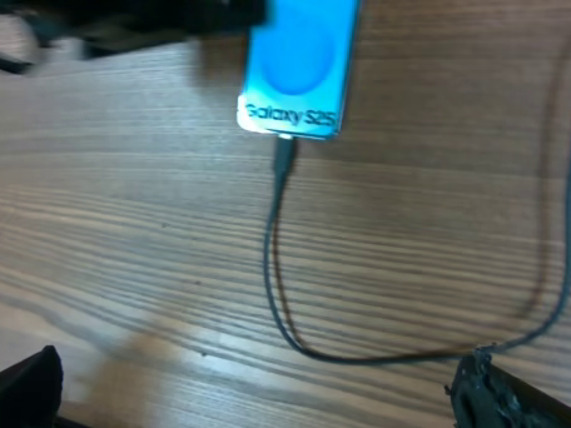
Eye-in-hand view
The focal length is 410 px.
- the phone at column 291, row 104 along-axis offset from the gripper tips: 207 mm
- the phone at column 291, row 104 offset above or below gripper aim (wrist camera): up by 32 mm
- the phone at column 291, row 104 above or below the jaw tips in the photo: above
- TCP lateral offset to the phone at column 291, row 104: right by 21 mm
